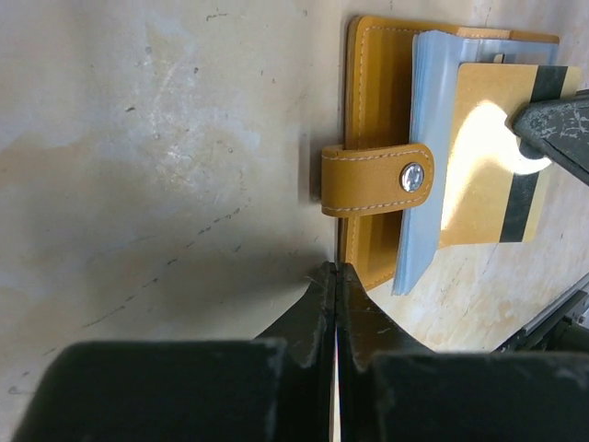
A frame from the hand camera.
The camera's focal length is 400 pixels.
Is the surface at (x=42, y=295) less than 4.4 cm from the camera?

no

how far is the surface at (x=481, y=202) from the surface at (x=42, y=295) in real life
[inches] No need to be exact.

It comes to 7 in.

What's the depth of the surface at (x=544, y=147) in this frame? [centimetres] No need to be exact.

The surface at (x=544, y=147) sits about 17 cm away.

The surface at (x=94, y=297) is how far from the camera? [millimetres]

102 mm or so.

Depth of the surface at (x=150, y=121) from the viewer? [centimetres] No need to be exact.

That's 10 cm.

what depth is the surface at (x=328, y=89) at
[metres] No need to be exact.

That's 0.13 m.

